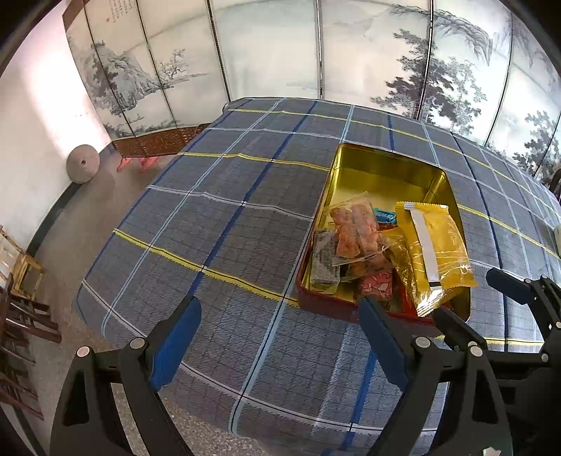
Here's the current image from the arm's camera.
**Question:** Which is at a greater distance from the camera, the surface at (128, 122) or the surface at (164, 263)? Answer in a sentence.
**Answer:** I'd go with the surface at (128, 122).

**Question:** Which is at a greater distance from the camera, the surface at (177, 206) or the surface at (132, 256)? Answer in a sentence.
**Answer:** I'd go with the surface at (177, 206).

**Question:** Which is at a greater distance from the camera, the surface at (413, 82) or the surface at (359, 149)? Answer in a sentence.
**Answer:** I'd go with the surface at (413, 82).

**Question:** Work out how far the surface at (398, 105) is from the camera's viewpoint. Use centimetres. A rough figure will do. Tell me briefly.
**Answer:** Approximately 76 cm.

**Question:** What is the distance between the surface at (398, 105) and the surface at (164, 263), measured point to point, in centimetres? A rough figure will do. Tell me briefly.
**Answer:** approx 109 cm

